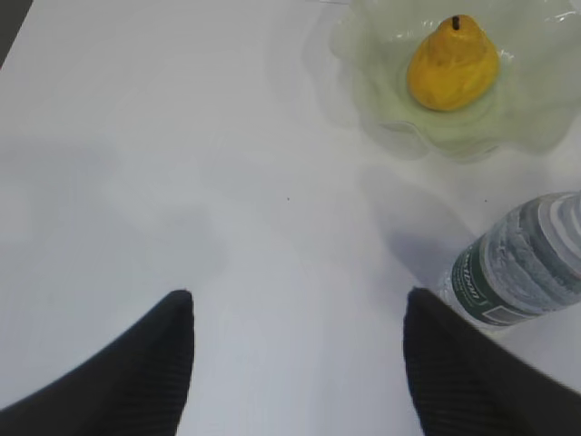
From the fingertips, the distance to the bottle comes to 16.5 centimeters.
